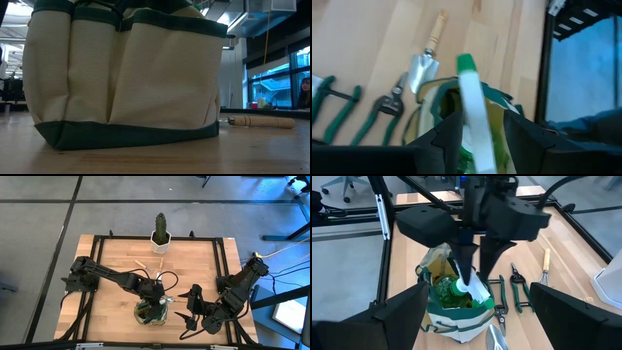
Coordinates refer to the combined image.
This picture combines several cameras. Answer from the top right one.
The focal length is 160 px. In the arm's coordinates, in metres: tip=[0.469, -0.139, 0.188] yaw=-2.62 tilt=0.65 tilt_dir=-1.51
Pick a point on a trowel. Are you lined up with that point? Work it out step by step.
Trowel: at (423, 67)
Spot straight below the gripper: (482, 115)
Error right in the image ≈ -0.037 m
Error up in the image ≈ 0.093 m
Image right, in the arm's axes = (cos(yaw), sin(yaw)) = (cos(-2.62), sin(-2.62)) = (-0.867, -0.498)
Image up, in the arm's axes = (-sin(yaw), cos(yaw)) = (0.498, -0.867)
Move = error right × image right + error up × image up = -0.037 × (-0.867, -0.498) + 0.093 × (0.498, -0.867) = (0.078, -0.062) m
Goal = tip + move = (0.469, -0.139) + (0.078, -0.062) = (0.547, -0.201) m
Distance to move = √(0.078² + (-0.062)²) = 0.100 m
Lined up (within 0.02 m)? 0.100 ≥ 0.02, so no
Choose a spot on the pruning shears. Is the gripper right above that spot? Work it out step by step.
Pruning shears: at (384, 111)
Spot straight below the gripper: (482, 115)
Error right in the image ≈ -0.092 m
Error up in the image ≈ 0.014 m
Image right, in the arm's axes = (cos(yaw), sin(yaw)) = (cos(-2.62), sin(-2.62)) = (-0.867, -0.498)
Image up, in the arm's axes = (-sin(yaw), cos(yaw)) = (0.498, -0.867)
Move = error right × image right + error up × image up = -0.092 × (-0.867, -0.498) + 0.014 × (0.498, -0.867) = (0.087, 0.034) m
Goal = tip + move = (0.469, -0.139) + (0.087, 0.034) = (0.556, -0.105) m
Distance to move = √(0.087² + 0.034²) = 0.093 m
Lined up (within 0.02 m)? 0.093 ≥ 0.02, so no
